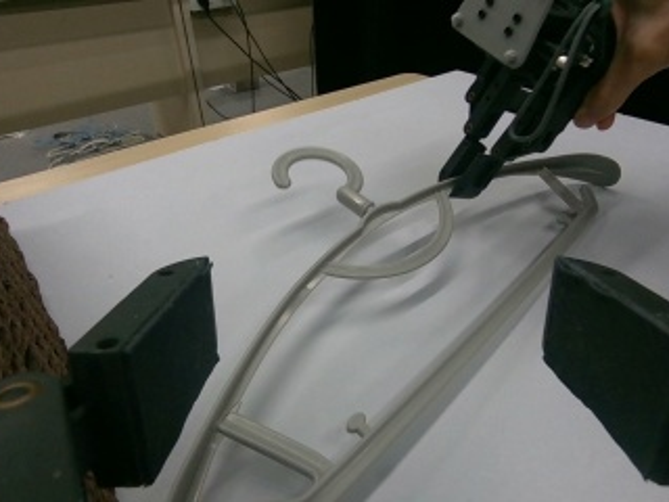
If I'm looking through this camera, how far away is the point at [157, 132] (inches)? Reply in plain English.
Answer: About 84.1 inches.
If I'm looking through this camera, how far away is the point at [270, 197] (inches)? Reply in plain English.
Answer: About 15.3 inches.
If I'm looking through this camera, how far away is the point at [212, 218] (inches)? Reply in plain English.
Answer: About 14.3 inches.
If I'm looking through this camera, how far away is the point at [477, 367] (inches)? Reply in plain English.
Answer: About 9.5 inches.
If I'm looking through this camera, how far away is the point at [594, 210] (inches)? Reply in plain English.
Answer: About 14.1 inches.
